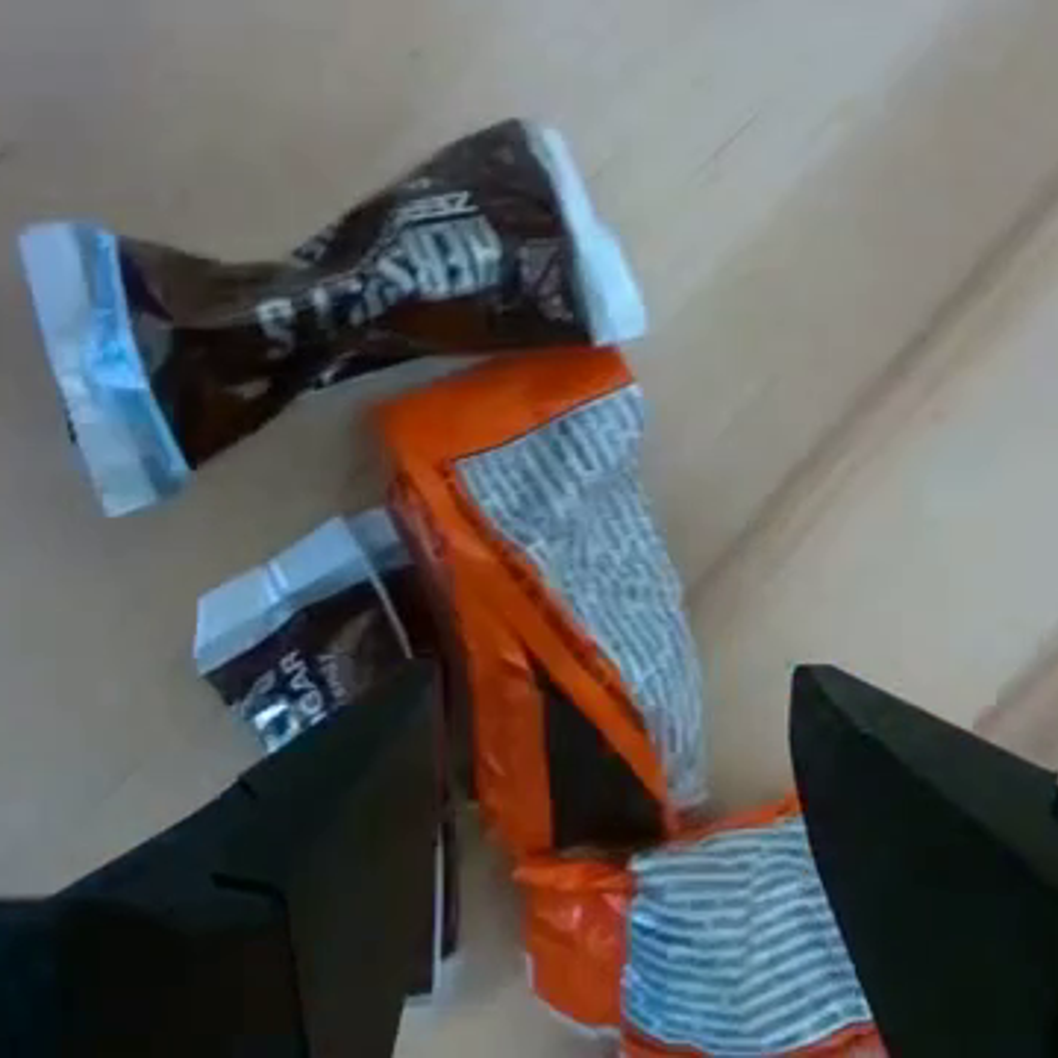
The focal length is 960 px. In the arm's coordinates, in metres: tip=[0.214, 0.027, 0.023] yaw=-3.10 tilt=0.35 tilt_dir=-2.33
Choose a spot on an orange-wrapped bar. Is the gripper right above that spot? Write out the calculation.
Orange-wrapped bar: pixel (571, 636)
Where the gripper would land: (595, 682)
Error right in the image ≈ -0.003 m
Error up in the image ≈ 0.006 m
Image right, in the arm's axes = (cos(yaw), sin(yaw)) = (cos(-3.10), sin(-3.10)) = (-0.999, -0.042)
Image up, in the arm's axes = (-sin(yaw), cos(yaw)) = (0.042, -0.999)
Move = error right · image right + error up · image up = -0.003 · (-0.999, -0.042) + 0.006 · (0.042, -0.999) = (0.003, -0.006) m
New position = tip + move = (0.214, 0.027) + (0.003, -0.006) = (0.217, 0.021) m
Length of the move = √(0.003² + (-0.006)²) = 0.007 m
Lined up (within 0.02 m)? 0.007 < 0.02, so yes
